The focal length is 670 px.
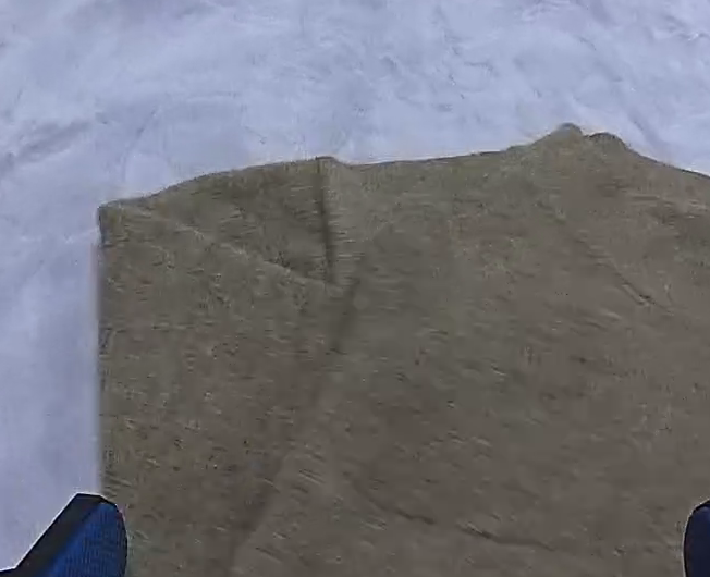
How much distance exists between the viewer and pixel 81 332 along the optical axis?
0.167 metres

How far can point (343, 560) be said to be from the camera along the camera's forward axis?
0.138 metres

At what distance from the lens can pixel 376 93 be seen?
0.774 feet

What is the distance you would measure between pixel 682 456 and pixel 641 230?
81 mm

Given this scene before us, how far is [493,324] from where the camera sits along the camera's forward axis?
0.182 meters

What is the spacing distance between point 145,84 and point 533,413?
0.552 feet

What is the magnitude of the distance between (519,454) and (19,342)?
0.134 meters

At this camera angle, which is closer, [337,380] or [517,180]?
[337,380]

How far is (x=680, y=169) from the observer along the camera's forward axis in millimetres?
246

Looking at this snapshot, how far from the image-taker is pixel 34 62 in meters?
0.224

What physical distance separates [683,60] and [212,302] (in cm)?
26.8

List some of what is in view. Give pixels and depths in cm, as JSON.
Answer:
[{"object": "tan knitted sweater", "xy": [560, 434], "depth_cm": 16.8}]

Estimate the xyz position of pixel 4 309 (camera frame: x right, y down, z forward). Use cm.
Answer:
(-9.6, 0.5, 16.7)

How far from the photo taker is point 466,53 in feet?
0.845

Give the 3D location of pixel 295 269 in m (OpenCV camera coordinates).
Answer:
(-0.016, -0.005, 0.178)

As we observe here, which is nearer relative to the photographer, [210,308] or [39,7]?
[210,308]

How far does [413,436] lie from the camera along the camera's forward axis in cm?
15.9

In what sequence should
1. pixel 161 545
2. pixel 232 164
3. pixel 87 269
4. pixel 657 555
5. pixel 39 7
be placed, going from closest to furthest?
pixel 161 545, pixel 657 555, pixel 87 269, pixel 232 164, pixel 39 7
